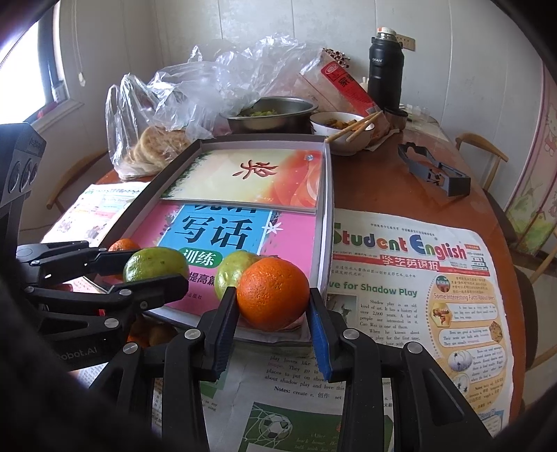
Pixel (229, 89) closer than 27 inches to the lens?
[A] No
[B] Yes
[B] Yes
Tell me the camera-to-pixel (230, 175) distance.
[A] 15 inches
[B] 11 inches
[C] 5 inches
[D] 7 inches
[B] 11 inches
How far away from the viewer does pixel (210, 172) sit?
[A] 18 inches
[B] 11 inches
[B] 11 inches
